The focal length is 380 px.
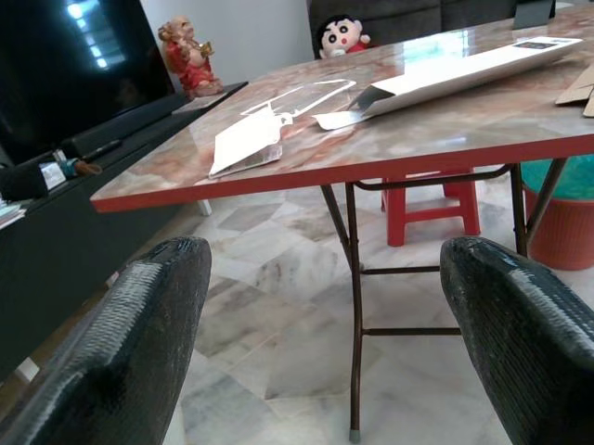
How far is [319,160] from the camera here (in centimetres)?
39.3

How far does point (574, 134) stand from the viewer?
32.0 cm

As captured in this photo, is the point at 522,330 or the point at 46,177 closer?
the point at 522,330

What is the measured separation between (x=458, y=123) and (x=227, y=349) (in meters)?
1.010

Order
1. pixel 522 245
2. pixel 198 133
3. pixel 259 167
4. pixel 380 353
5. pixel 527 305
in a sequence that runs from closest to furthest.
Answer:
pixel 527 305 → pixel 259 167 → pixel 198 133 → pixel 522 245 → pixel 380 353

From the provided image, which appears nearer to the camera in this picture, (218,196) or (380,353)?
(218,196)

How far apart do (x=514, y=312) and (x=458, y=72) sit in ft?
1.519

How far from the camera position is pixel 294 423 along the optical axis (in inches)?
36.62

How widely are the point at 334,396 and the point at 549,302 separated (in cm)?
100.4

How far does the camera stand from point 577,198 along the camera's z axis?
102.5cm

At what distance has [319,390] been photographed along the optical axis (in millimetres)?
990

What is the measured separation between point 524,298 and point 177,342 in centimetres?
6.7

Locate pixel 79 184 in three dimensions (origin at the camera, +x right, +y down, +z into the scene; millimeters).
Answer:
(-679, -117, 1157)

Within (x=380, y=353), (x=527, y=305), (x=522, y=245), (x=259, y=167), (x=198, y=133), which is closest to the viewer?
(x=527, y=305)

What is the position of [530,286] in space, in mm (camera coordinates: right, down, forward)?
(41, 12, 68)

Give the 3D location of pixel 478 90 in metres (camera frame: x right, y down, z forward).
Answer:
(0.226, -0.168, 0.478)

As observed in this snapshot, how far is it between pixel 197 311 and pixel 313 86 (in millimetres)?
722

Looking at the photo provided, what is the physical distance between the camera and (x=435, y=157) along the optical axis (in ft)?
1.146

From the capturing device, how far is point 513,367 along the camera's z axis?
69 millimetres

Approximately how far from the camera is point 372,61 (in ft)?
2.833

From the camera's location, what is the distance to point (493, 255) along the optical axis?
80 millimetres

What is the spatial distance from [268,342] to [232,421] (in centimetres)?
25.7

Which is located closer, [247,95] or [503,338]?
[503,338]
